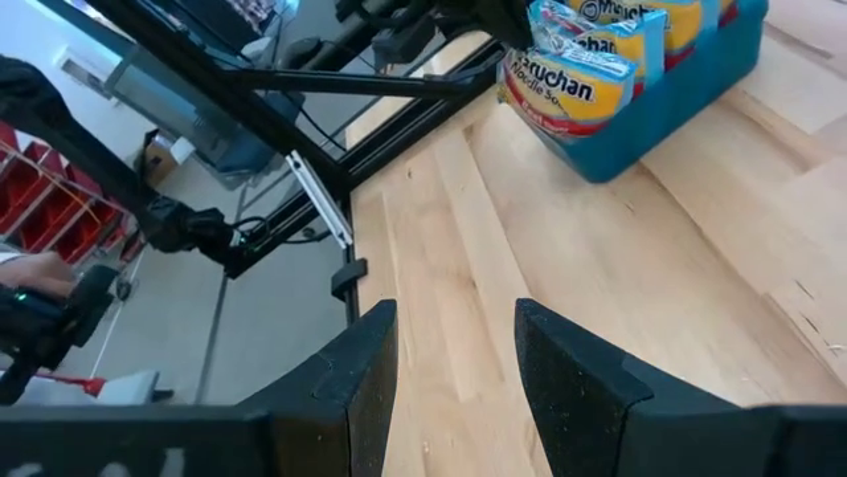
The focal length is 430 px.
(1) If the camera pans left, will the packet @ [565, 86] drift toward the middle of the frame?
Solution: No
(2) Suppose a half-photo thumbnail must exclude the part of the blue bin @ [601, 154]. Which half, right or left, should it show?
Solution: Left
